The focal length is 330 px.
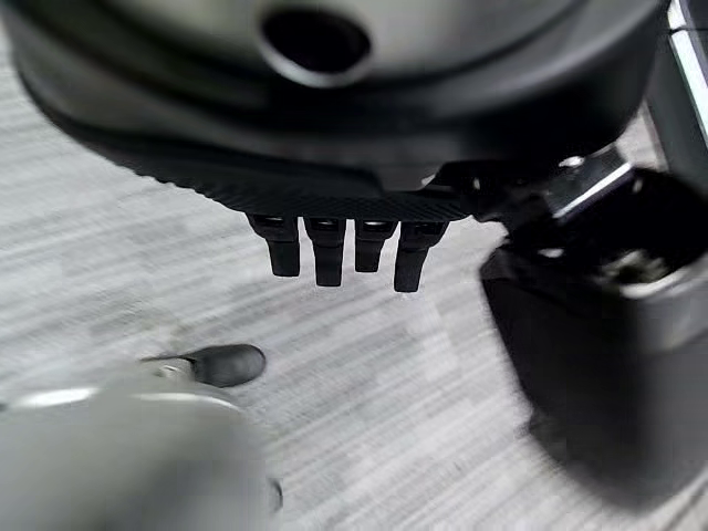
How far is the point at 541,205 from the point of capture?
0.090m

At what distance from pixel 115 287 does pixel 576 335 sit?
2.023 feet

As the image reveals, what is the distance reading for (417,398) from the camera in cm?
66.0

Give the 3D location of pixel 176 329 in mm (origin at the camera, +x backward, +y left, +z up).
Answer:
(-538, 310, -82)

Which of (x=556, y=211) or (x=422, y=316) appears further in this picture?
(x=422, y=316)

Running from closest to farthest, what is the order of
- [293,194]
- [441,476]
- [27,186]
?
[293,194], [27,186], [441,476]

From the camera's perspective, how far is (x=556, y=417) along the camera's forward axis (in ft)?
0.411

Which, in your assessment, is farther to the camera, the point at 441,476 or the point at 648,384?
the point at 441,476

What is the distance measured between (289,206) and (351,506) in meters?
0.660

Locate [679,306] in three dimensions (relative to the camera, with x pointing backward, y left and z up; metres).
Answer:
(-0.079, -0.073, -0.007)

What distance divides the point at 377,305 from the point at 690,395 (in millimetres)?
562

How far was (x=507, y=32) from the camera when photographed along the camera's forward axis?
0.141ft

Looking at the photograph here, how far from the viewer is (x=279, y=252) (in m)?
0.163

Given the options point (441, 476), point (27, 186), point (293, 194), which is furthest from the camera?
point (441, 476)

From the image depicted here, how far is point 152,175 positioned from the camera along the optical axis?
0.068 metres

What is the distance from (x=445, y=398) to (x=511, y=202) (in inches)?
25.83

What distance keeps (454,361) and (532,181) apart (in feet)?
2.146

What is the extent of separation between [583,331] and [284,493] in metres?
0.610

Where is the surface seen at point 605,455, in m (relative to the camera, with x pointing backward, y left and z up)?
(-0.118, -0.083, -0.062)

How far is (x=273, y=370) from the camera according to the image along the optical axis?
22.56 inches

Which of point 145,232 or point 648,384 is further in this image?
point 145,232

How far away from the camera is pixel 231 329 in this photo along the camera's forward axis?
56.5cm

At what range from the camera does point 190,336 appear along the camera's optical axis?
54.3 cm
